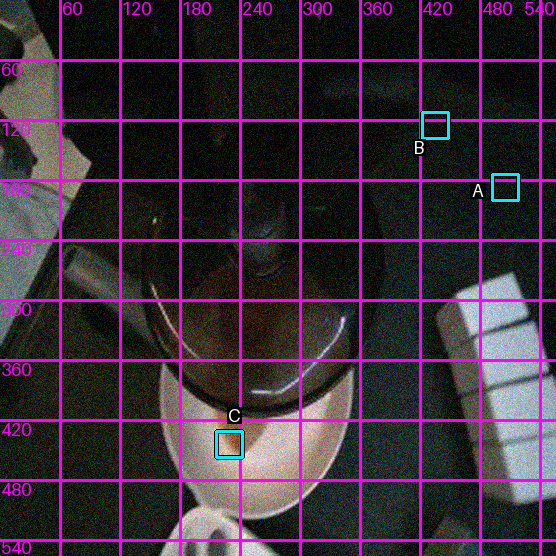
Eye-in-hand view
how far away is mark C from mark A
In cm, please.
Estimated: 24.6 cm.
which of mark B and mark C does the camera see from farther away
Looks like mark B.
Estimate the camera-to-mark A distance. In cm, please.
Depth: 25.6 cm.
